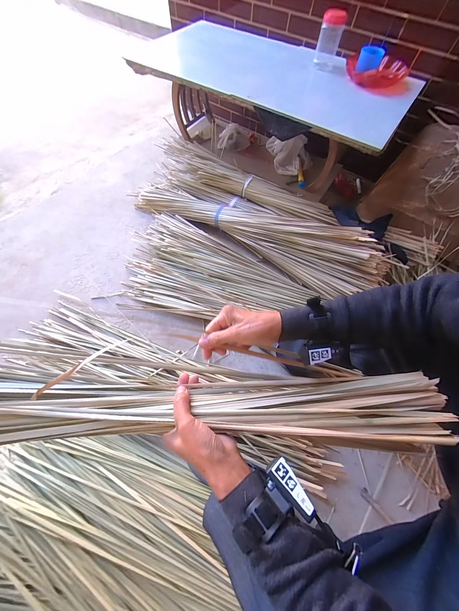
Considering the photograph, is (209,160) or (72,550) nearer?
(72,550)

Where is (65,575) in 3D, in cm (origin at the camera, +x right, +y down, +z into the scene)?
(-39.7, 65.4, 56.0)

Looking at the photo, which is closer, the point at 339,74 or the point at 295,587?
the point at 295,587

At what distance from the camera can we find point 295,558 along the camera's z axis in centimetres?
23.9

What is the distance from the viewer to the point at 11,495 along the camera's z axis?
63.9cm

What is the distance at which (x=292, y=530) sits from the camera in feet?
0.844

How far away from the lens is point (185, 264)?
3.340 ft

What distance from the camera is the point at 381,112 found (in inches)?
35.09

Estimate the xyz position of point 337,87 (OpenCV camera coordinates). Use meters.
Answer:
(0.426, -0.865, 0.916)

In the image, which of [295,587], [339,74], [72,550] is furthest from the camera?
[339,74]

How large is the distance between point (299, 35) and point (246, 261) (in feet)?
3.674

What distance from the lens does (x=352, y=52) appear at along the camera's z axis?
0.981m

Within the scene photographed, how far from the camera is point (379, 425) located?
0.316 meters

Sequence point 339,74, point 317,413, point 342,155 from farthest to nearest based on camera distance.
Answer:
point 342,155, point 339,74, point 317,413

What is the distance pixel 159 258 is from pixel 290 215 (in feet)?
2.011

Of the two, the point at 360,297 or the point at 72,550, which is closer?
the point at 360,297

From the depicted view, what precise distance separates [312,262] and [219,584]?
1007 millimetres

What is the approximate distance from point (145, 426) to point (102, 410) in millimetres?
69

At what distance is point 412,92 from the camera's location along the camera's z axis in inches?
35.43

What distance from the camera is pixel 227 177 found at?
1.117m

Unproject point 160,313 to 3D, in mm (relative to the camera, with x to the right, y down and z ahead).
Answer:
(-291, 36, 980)

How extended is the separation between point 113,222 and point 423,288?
4.236 ft

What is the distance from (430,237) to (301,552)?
47.78 inches
